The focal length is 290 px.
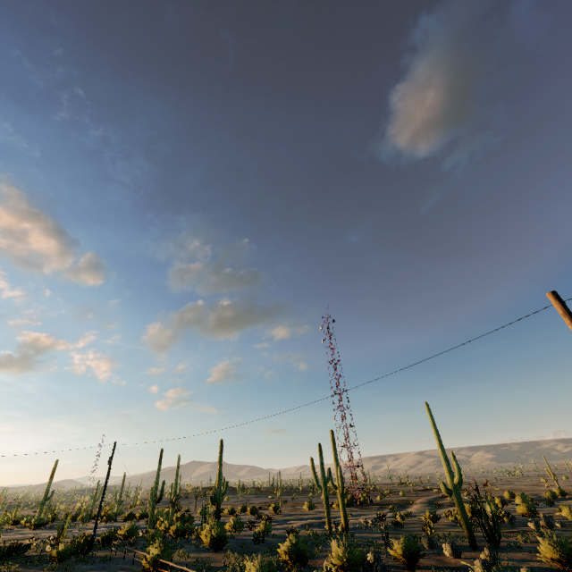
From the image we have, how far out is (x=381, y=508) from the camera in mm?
63188

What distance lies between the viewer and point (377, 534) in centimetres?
2881

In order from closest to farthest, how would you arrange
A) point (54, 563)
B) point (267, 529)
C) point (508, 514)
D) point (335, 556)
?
point (335, 556)
point (54, 563)
point (267, 529)
point (508, 514)

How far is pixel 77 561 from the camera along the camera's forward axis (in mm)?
23219

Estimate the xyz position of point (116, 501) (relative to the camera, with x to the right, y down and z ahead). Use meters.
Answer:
(-38.83, 49.48, 65.56)

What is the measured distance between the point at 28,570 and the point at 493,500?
6357cm

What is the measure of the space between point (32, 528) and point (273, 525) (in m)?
45.6

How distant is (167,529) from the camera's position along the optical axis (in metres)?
35.7

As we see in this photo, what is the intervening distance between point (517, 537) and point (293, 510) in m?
55.9

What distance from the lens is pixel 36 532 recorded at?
149 feet

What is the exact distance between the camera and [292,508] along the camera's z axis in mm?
74812

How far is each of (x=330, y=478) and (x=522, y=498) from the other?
163ft

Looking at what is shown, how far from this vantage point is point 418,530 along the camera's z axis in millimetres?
30672

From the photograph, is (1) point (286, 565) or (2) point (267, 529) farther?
(2) point (267, 529)

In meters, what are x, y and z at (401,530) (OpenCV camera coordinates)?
(12.59, 26.59, 31.11)

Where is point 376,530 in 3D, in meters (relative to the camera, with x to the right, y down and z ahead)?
(9.91, 26.71, 31.25)

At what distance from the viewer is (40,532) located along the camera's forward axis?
4541cm

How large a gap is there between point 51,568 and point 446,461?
31.8 metres

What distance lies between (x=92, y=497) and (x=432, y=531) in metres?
74.2

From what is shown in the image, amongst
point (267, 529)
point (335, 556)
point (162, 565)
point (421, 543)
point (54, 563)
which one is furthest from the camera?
point (267, 529)

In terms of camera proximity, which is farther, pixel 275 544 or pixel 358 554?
pixel 275 544

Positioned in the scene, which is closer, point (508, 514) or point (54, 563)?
point (54, 563)

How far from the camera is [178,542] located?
28375mm
